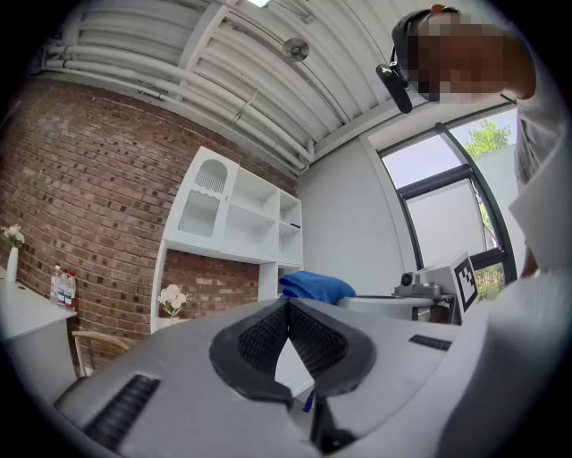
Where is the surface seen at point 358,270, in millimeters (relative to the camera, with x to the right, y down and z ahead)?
(656, 380, 1103)

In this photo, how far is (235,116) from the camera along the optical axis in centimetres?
107.7

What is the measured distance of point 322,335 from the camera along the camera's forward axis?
0.07 meters

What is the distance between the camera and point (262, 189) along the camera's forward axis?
118.8 centimetres

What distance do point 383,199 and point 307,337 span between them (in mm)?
1389

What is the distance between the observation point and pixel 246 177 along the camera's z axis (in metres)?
1.04

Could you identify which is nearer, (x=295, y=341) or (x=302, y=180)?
(x=295, y=341)

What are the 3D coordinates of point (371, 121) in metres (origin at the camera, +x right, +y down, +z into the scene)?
(1.024, -1.292, 1.204)

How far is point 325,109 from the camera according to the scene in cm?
134.3

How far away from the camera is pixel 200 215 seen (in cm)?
67.3

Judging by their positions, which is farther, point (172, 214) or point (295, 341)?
point (172, 214)

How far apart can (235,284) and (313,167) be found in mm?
1834

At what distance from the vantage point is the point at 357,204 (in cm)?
128.1

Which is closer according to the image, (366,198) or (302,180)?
(366,198)

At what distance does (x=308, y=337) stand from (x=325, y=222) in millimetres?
1509

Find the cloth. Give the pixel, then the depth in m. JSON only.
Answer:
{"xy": [315, 287], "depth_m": 0.123}

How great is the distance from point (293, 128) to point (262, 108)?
50.3cm

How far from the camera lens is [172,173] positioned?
0.85m
